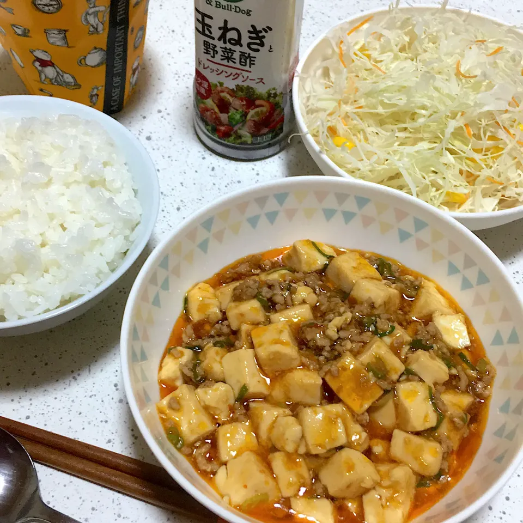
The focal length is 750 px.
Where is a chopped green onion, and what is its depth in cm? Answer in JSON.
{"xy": [436, 409], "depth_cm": 36.7}
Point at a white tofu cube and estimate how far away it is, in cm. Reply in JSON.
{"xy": [247, 480], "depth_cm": 34.4}
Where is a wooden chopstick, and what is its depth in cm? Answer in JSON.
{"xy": [118, 481], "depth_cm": 37.4}
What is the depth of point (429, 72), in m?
0.497
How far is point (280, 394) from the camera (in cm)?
37.2
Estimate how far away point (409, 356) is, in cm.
38.2
